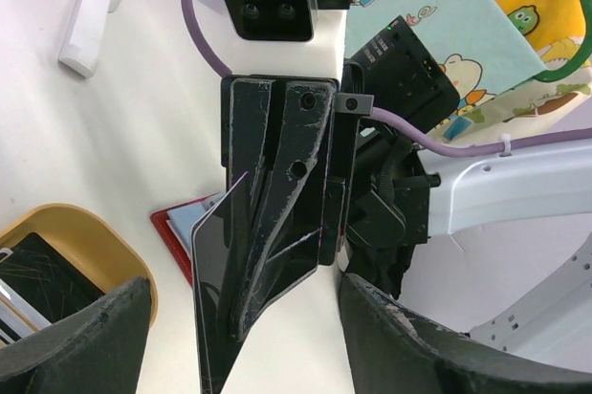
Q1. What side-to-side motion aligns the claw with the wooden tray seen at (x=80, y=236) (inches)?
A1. Left: 4.5 inches.

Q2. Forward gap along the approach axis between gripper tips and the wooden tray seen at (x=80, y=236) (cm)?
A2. 9.8 centimetres.

